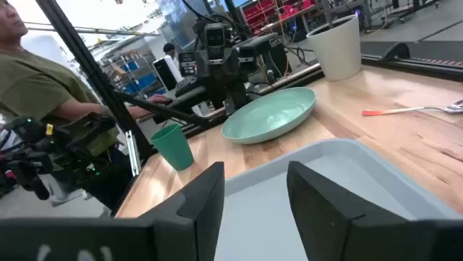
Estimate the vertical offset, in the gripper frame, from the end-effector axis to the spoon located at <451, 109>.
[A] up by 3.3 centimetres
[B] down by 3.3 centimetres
[B]
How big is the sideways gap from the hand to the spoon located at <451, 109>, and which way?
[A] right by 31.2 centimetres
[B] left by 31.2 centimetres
[A]
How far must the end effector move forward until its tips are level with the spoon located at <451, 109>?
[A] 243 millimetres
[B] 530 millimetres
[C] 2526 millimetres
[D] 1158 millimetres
[A]
